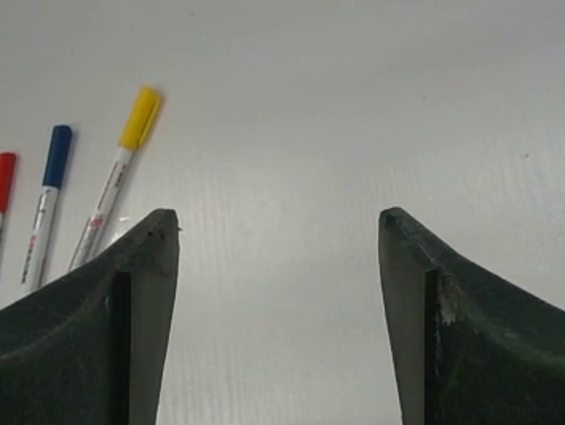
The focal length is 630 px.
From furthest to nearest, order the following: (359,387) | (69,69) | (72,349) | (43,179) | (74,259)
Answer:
(69,69)
(43,179)
(74,259)
(359,387)
(72,349)

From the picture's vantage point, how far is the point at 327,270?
325 millimetres

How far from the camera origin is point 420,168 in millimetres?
322

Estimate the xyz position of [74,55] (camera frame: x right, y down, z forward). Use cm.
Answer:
(-14.5, -11.0, 42.8)

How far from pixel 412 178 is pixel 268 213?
0.08 m

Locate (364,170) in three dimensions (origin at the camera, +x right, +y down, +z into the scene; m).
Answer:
(0.043, -0.023, 0.332)

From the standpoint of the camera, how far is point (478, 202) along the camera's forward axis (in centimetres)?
30.7

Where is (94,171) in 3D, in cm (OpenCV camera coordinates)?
(-11.8, -2.6, 39.5)

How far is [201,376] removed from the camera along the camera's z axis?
334mm

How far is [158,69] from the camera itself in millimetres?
398

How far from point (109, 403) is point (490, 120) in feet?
0.88

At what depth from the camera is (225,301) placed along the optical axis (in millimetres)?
340

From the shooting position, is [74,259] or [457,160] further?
[74,259]

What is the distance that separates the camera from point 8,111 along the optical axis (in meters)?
0.43

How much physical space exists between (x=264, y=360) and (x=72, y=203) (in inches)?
6.37

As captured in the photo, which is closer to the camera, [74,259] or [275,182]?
[275,182]

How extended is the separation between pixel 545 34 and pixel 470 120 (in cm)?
6.0

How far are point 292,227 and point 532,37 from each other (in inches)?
6.29

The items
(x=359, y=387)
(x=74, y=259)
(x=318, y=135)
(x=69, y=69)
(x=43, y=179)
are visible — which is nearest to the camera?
(x=359, y=387)

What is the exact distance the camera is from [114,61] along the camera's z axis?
16.27 inches

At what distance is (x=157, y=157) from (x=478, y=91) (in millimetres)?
189

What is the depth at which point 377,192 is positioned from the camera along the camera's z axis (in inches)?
12.85

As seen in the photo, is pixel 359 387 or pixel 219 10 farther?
pixel 219 10
